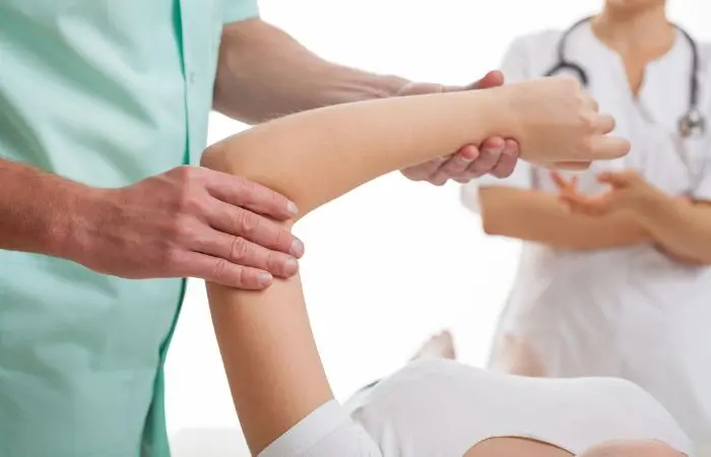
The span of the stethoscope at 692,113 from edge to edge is 0.21 meters.
